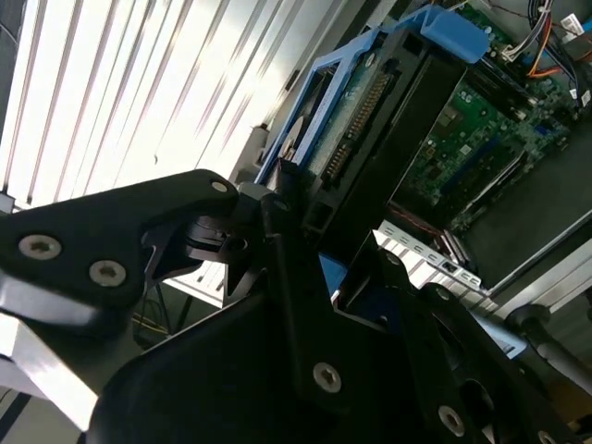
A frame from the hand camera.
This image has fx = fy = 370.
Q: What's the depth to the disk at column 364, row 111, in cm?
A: 11.7
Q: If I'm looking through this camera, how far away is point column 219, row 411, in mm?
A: 58
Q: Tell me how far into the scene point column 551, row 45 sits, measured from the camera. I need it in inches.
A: 16.1
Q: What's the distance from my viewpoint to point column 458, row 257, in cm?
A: 51.4
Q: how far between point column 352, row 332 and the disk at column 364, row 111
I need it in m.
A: 0.069
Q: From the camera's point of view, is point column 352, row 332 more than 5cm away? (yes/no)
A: Yes.
